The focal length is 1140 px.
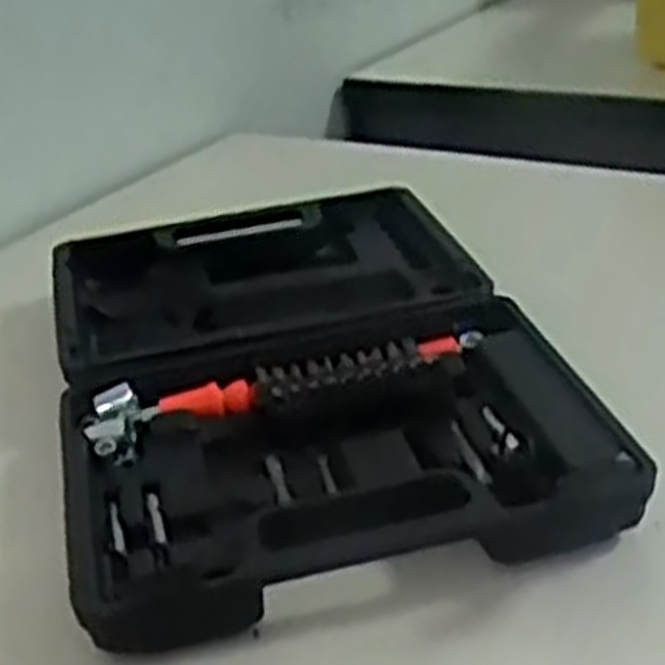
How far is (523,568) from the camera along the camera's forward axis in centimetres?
40.7

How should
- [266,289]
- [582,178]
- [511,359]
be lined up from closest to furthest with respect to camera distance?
[511,359] < [266,289] < [582,178]

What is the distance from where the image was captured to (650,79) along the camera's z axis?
3.354ft

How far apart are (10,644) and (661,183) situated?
0.51 metres

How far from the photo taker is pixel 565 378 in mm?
470

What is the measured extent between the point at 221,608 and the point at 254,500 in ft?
0.23

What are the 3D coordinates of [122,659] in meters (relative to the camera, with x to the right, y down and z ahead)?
(-0.072, 0.112, 0.383)

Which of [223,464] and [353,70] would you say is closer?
[223,464]

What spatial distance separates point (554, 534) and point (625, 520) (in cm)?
2.6

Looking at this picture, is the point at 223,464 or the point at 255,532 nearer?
the point at 255,532

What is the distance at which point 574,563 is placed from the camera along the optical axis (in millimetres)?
412

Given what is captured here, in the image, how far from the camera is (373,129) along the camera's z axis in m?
1.11

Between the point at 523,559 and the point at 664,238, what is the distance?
458 millimetres

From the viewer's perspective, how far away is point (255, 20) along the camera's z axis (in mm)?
1090

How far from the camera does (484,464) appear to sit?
17.92 inches

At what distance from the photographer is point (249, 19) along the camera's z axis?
1.09 metres

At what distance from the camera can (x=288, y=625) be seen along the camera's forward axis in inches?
15.62

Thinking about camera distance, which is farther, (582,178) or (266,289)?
(582,178)

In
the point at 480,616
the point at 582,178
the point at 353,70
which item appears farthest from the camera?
the point at 353,70

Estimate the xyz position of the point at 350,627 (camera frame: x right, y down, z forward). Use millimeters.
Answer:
(6, 103, 395)

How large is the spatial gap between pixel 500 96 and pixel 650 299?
206 mm

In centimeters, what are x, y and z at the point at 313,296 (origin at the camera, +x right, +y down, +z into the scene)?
(-1.0, -1.9, 61.8)

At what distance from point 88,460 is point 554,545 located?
0.636 ft
